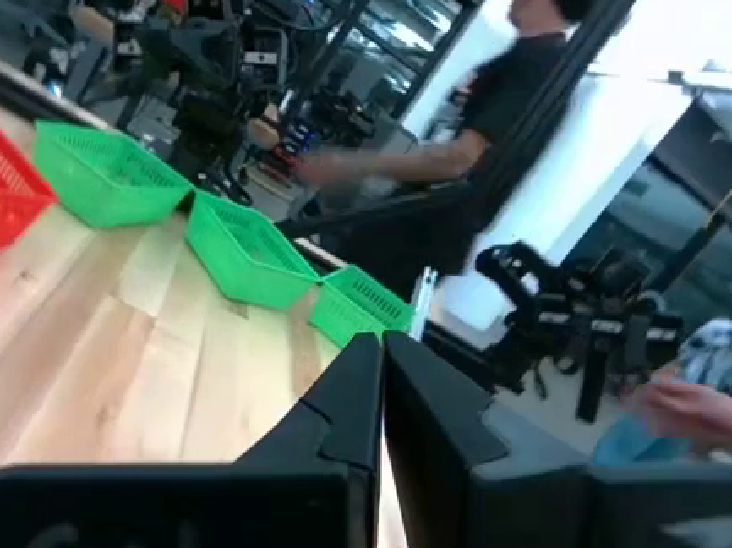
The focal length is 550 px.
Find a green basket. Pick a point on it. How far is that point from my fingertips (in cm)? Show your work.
Where the fingertips would meet: pixel (378, 357), depth ~ 11.0 cm
Green basket: pixel (114, 185), depth ~ 52.2 cm
Ahead = object depth - fingertip depth = 52.2 - 11.0 = 41.2 cm
Right of the fingertips ~ -21.4 cm
Down from the fingertips ~ -9.2 cm
Total distance = sqrt(ahead**2 + right**2 + down**2) = sqrt(41.2**2 + (-21.4)**2 + (-9.2)**2) = 47.3 cm
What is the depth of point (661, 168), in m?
4.298
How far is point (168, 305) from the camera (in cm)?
50.3
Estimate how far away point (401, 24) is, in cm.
426.0
